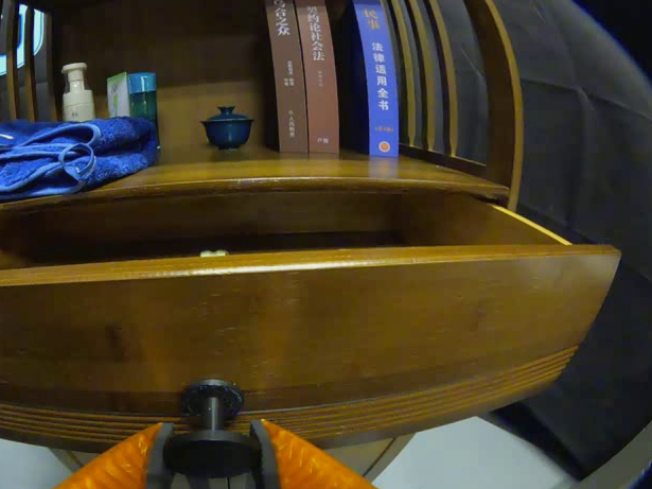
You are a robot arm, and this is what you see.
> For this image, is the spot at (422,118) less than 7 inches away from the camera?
no
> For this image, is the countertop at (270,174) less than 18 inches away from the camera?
yes
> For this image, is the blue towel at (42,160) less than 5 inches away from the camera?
no
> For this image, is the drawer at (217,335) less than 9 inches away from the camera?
yes
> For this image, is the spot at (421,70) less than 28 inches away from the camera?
yes
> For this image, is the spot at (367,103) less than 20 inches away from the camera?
yes
